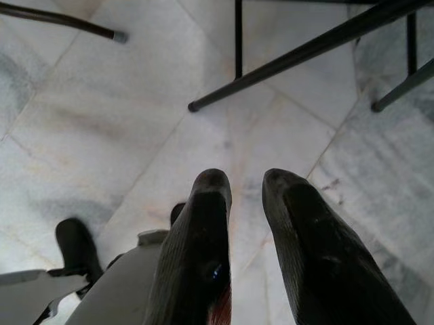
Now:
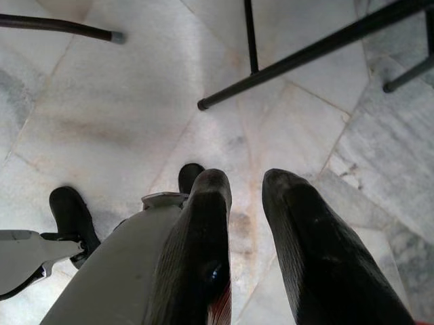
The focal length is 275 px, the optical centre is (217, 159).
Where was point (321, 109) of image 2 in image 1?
[308, 122]
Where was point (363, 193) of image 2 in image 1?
[344, 209]
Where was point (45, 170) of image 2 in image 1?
[37, 156]
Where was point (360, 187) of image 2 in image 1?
[340, 203]
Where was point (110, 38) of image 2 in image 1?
[112, 37]
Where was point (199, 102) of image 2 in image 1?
[189, 104]
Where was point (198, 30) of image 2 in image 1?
[196, 37]
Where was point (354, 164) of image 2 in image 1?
[336, 179]
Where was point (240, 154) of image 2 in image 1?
[225, 158]
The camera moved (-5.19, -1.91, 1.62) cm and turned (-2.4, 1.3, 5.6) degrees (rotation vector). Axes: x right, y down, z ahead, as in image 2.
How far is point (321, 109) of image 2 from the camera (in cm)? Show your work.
Match in image 1: (308, 122)
Lens distortion: small
Without the rotation = (308, 122) rotated by (2.4, -1.3, -5.6) degrees = (297, 102)
Parallax in x = 297 - 321 = -24 px
Pixels from centre = 297 - 217 = 80 px
Depth = (focal length × move right - pixels from centre × move ahead) / parallax = (275 × (-5.19) - 80 × 1.62) / (-24) = (-1427.25 - 129.6) / (-24) = -1556.85 / (-24) = 64.9 cm
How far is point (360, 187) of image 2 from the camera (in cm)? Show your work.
Match in image 1: (340, 203)
Lens distortion: small
Without the rotation = (340, 203) rotated by (2.4, -1.3, -5.6) degrees = (335, 179)
Parallax in x = 335 - 360 = -25 px
Pixels from centre = 335 - 217 = 118 px
Depth = (focal length × move right - pixels from centre × move ahead) / parallax = (275 × (-5.19) - 118 × 1.62) / (-25) = (-1427.25 - 191.16) / (-25) = -1618.41 / (-25) = 64.7 cm
